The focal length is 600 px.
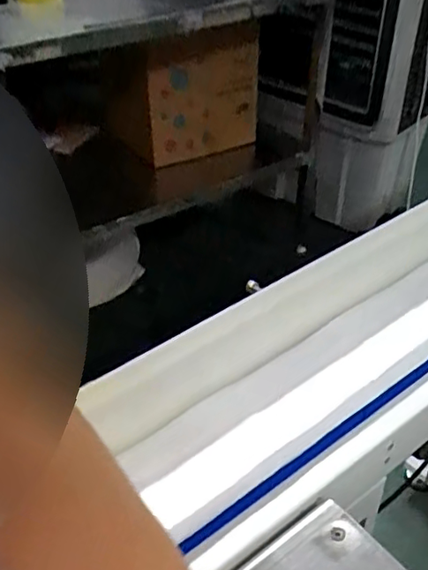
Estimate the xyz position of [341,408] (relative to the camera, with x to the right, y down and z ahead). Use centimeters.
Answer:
(11.9, 11.5, 54.4)

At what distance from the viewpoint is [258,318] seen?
0.551m

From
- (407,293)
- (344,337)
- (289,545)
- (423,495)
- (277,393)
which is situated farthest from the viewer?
(423,495)

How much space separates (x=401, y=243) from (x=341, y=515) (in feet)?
1.027

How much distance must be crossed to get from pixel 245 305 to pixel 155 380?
107 mm

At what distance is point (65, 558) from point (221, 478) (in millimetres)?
240

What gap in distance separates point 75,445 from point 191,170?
1490 mm

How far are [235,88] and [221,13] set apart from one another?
26.5cm

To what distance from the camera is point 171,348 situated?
486mm

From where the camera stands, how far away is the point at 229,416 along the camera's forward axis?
0.514 m

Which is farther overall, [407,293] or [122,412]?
[407,293]

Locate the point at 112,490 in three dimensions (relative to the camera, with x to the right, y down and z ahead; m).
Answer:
(-0.052, 0.104, 0.295)

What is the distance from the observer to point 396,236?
0.645 m

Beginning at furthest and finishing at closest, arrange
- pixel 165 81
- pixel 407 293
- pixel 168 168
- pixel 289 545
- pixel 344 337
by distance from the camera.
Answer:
pixel 168 168
pixel 165 81
pixel 407 293
pixel 344 337
pixel 289 545

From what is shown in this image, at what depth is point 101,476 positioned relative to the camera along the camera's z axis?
294 millimetres

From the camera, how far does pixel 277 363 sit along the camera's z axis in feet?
1.878

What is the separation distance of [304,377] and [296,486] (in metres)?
0.111

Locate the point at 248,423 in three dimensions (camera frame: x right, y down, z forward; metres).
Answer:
(0.030, 0.122, 0.518)

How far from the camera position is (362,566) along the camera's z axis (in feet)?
1.439

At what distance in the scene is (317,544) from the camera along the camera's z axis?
1.478 feet

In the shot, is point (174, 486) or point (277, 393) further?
point (277, 393)

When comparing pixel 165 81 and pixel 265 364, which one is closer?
pixel 265 364

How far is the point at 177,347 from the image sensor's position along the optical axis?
1.608ft
